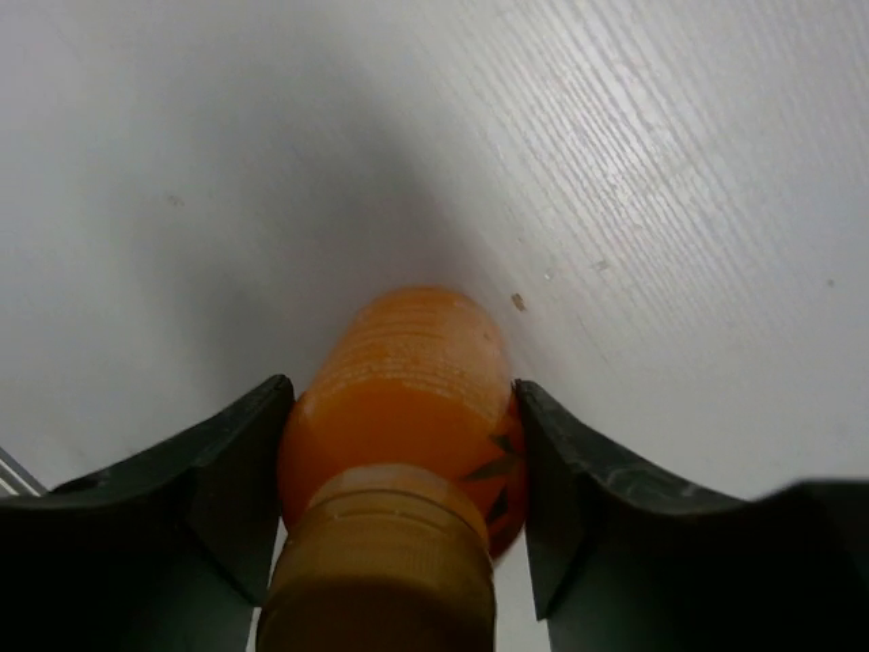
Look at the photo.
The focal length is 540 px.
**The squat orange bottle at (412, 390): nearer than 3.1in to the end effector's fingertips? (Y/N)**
Y

